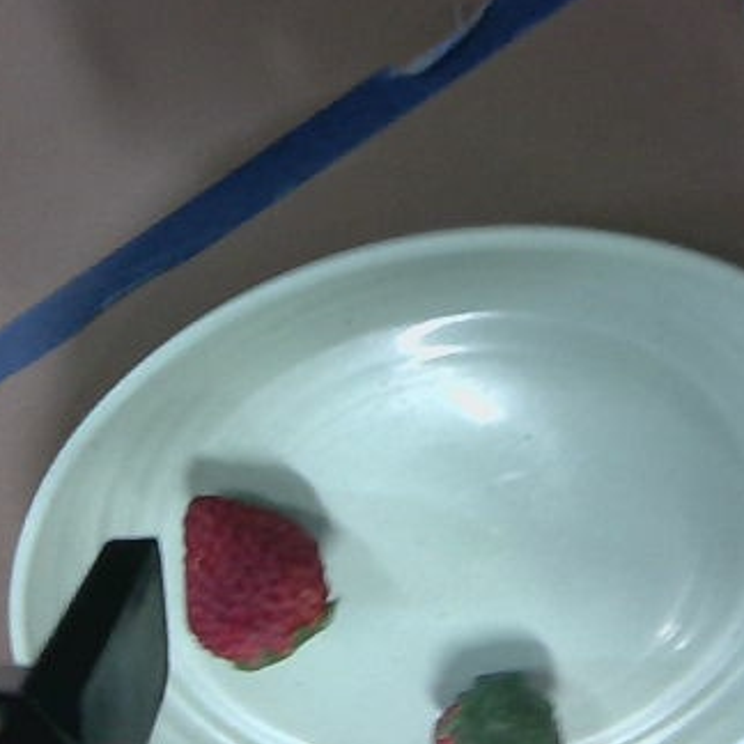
On which side should I place a label so it stays clear of the plate at <563, 451>, left or right? left
Which side of centre would the plate at <563, 451> appear on in a copy of this photo wrongly mirrored left-to-right once, left or right? left
If the strawberry at <258, 602> were shoved to the right across the picture, would it head toward the middle or the edge? the middle
